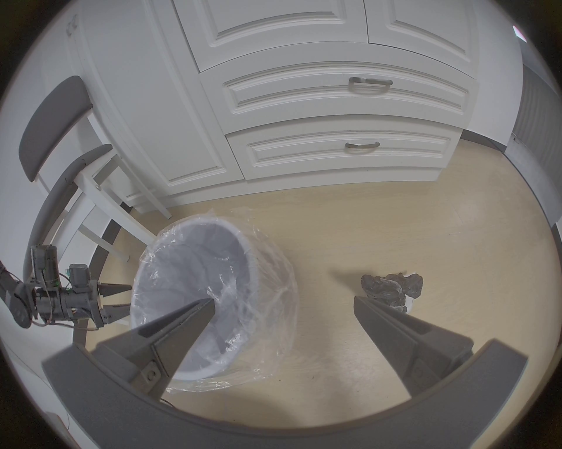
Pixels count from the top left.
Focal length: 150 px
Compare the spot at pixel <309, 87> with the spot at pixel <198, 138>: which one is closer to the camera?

spot at pixel <309, 87>

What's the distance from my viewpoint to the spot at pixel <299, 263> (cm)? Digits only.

40.9

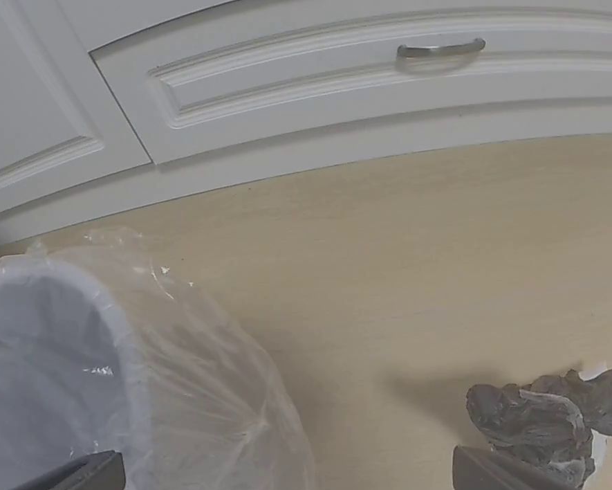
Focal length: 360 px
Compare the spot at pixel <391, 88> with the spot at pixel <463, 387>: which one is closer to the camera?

spot at pixel <463, 387>

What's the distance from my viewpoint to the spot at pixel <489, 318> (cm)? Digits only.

35.9

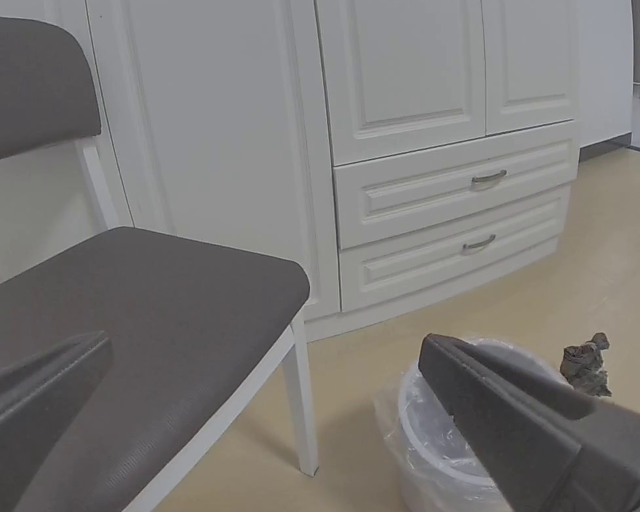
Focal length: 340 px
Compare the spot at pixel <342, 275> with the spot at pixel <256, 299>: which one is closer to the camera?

spot at pixel <256, 299>

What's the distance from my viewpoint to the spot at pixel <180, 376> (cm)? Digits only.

24.6

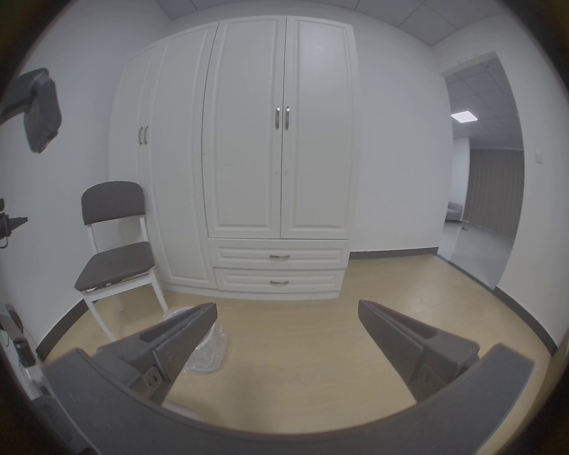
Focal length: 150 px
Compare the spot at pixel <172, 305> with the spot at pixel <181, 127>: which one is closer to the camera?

spot at pixel <181, 127>

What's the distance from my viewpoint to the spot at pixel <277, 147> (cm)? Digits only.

67.1

